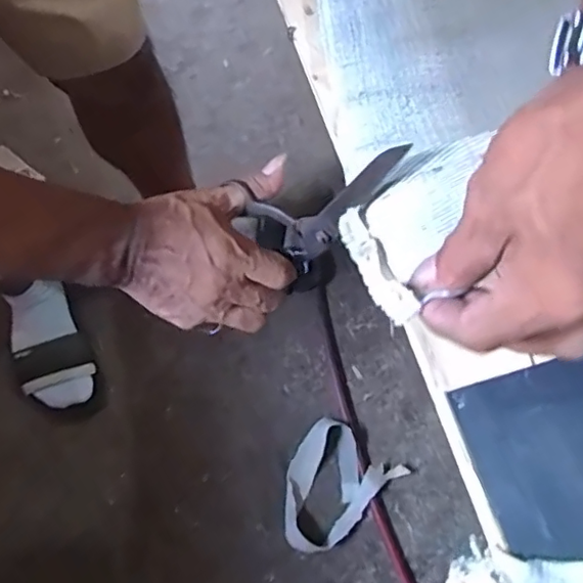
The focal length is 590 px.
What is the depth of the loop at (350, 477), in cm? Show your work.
Edges: (383, 464), (296, 550)
Real span ≈ 17.7 cm
Span in the image = √((383 - 296)² + (550 - 464)²) = 122 px
Depth = focal length × real span / span in the image = 590 × 17.7 / 122 = 85.6 cm
